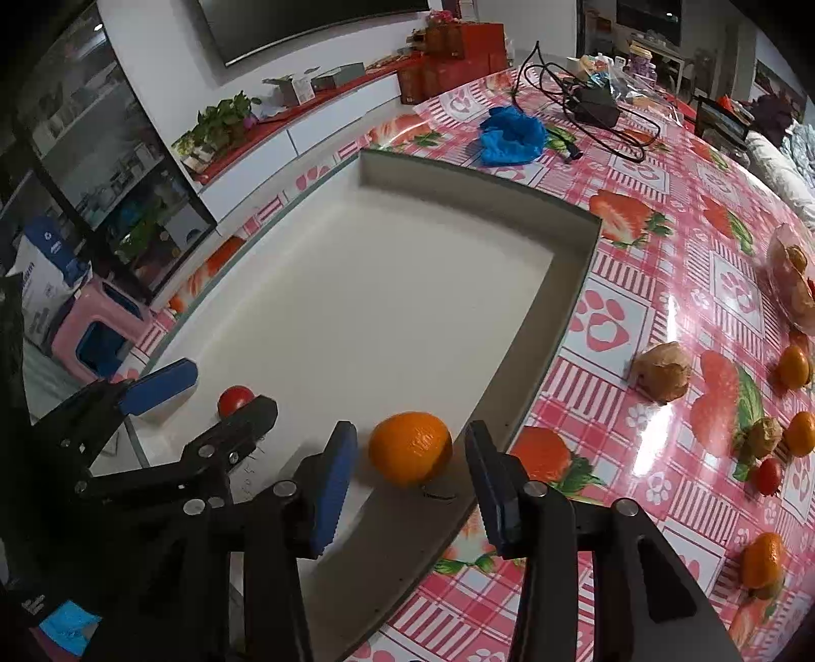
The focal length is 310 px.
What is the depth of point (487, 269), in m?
0.19
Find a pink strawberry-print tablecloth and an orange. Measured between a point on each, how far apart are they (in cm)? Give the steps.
Pink strawberry-print tablecloth: pixel (662, 284), depth ≈ 17.0 cm
Orange: pixel (410, 448), depth ≈ 12.0 cm
Offset across the image ≈ 20.1 cm
Depth offset = 17.0 - 12.0 = 5.0 cm
Total distance = sqrt(offset across the image^2 + depth offset^2) = sqrt(20.1^2 + 5.0^2) = 20.7 cm
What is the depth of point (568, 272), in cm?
18.2
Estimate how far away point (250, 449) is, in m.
0.12
